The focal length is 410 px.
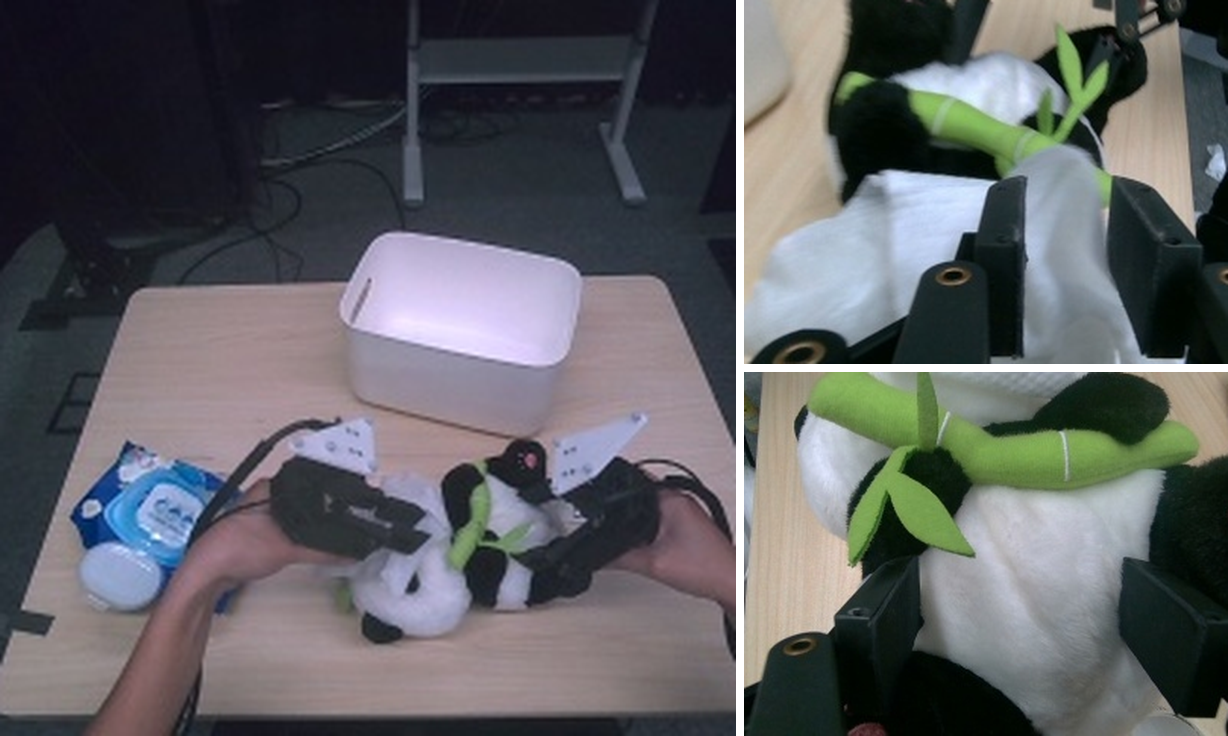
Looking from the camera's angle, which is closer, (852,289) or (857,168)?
(852,289)

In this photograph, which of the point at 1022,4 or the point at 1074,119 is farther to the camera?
the point at 1022,4

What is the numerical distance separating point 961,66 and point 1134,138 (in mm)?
169

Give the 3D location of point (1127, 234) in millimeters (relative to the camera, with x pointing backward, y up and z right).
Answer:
(-85, -11, 30)

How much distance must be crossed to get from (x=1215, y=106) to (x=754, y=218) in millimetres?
1433

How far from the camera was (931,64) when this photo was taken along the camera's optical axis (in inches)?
8.06

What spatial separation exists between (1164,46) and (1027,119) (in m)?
0.26

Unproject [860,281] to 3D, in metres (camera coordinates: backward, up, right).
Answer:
(-0.114, -0.027, -0.033)

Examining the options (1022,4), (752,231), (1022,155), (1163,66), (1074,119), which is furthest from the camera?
(1022,4)

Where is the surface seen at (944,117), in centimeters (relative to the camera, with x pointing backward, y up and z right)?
(-17.0, 2.6, -1.6)

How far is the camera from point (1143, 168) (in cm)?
29.7

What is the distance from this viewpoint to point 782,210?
0.26 metres

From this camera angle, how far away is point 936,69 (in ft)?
0.67

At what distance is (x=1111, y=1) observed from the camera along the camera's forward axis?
420mm

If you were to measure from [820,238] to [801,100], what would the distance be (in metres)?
0.21

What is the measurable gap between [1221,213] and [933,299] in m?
0.56

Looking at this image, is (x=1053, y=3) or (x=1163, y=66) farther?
(x=1053, y=3)

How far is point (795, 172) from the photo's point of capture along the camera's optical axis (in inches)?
10.90

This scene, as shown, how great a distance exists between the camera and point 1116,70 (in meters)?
0.19

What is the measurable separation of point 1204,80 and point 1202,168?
0.43 metres

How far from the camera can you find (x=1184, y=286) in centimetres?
7.0

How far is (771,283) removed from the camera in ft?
0.39

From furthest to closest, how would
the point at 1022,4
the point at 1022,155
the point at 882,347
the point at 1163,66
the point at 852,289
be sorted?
1. the point at 1022,4
2. the point at 1163,66
3. the point at 1022,155
4. the point at 852,289
5. the point at 882,347
